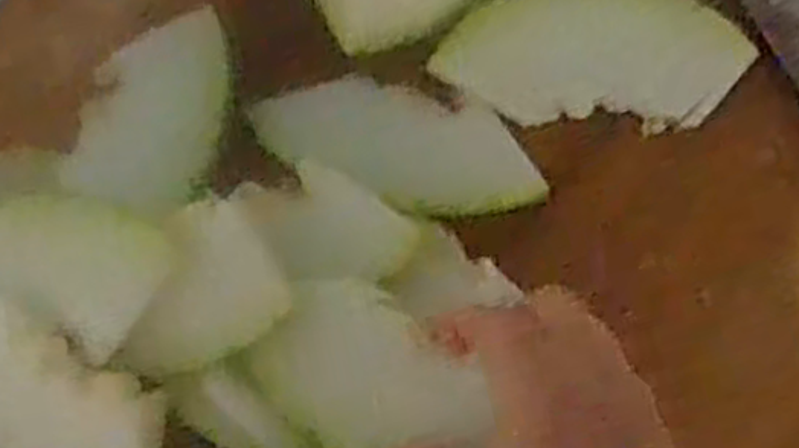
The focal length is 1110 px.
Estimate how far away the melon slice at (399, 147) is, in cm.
49.4
